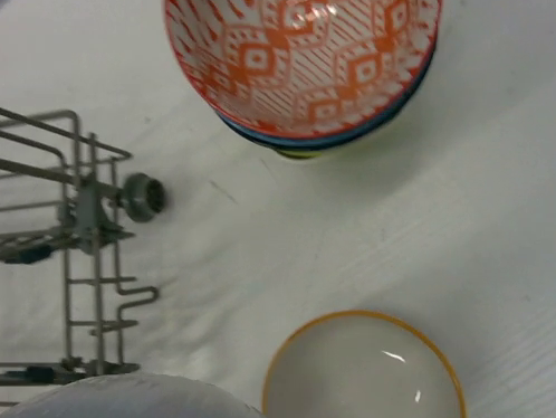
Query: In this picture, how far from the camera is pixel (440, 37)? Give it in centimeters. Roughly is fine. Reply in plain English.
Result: 27 centimeters, roughly.
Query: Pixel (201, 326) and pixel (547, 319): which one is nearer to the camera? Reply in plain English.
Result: pixel (547, 319)
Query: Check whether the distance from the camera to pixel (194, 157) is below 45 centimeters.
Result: Yes
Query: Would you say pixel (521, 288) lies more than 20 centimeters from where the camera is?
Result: Yes
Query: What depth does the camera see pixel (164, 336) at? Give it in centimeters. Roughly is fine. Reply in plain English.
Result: Maybe 36 centimeters.
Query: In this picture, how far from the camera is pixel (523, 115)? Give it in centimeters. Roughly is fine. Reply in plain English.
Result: 26 centimeters from the camera.
